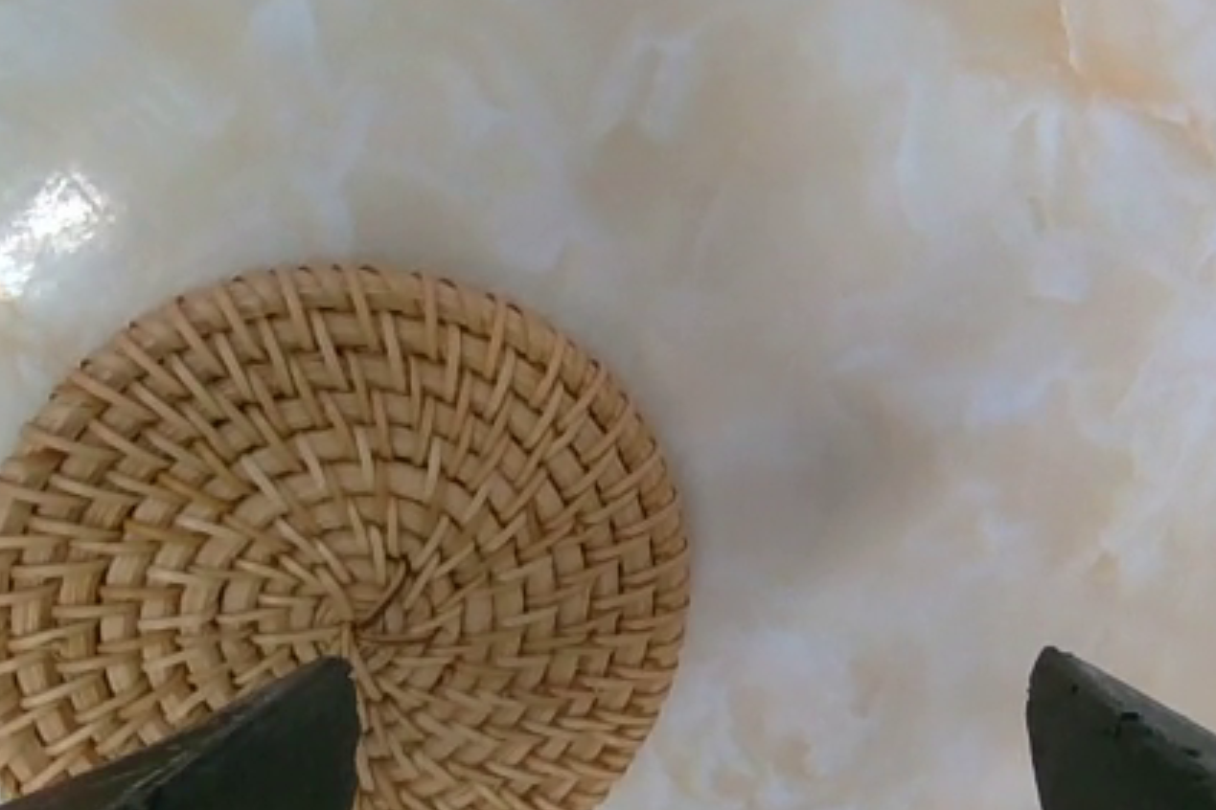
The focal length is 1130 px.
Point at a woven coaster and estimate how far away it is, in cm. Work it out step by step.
Pixel: (369, 466)
Edge pixels: (15, 448), (655, 713)
Size in the image = sqrt((655 - 15)**2 + (713 - 448)**2) = 693 px
Real size ~ 9.5 cm
Distance from the camera = focal length * real size / size in the image = 1130 * 9.5 / 693 = 15.5 cm
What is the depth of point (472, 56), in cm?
14.9
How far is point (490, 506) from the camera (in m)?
0.157
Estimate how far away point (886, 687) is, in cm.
20.3
